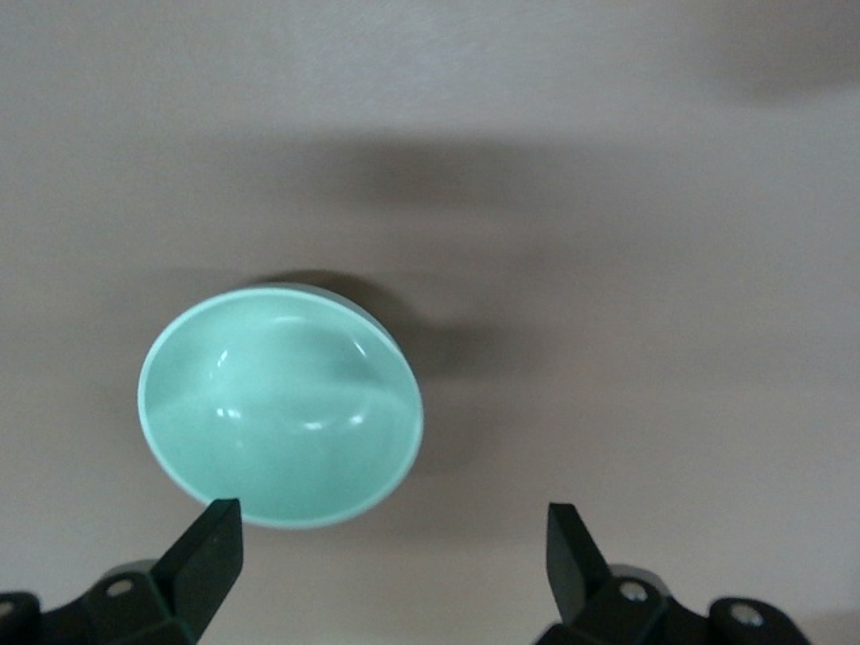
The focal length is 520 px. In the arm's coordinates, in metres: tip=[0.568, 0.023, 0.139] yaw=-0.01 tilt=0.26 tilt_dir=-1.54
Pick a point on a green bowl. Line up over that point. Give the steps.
Green bowl: at (280, 410)
Going straight down, the gripper lands at: (406, 367)
Gap right in the picture ≈ -0.074 m
Gap up in the picture ≈ -0.038 m
Picture right, in the arm's axes = (cos(yaw), sin(yaw)) = (cos(-0.01), sin(-0.01)) = (1.000, -0.010)
Picture up, in the arm's axes = (-sin(yaw), cos(yaw)) = (0.010, 1.000)
Move = gap right · picture right + gap up · picture up = -0.074 · (1.000, -0.010) + (-0.038) · (0.010, 1.000) = (-0.074, -0.037) m
Target = tip + move = (0.568, 0.023) + (-0.074, -0.037) = (0.494, -0.014) m
Distance to move = √((-0.074)² + (-0.037)²) = 0.083 m
Lined up to begin with (within 0.02 m)? 0.083 ≥ 0.02, so no
